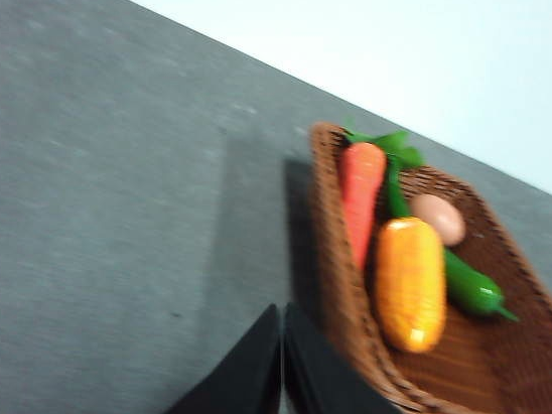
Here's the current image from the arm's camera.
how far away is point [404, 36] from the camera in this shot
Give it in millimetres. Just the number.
687
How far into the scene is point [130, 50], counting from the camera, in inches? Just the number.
20.8
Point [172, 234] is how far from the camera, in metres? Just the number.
0.320
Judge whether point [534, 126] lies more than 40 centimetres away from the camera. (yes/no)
Yes
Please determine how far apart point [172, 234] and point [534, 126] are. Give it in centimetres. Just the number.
70.6
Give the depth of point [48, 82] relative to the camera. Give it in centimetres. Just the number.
40.1
